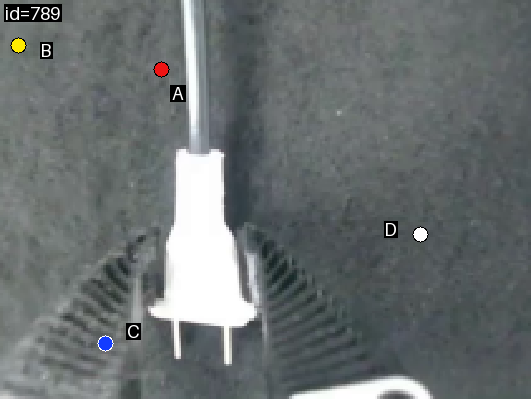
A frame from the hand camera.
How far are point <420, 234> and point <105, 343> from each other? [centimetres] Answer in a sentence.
I'd say 8.1 cm.
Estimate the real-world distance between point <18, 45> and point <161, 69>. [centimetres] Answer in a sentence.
The distance is about 3.5 cm.
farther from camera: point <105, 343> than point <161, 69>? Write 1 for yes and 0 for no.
0
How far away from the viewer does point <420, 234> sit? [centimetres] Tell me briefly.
Roughly 13.2 cm from the viewpoint.
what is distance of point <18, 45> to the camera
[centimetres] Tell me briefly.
11.8 cm from the camera.
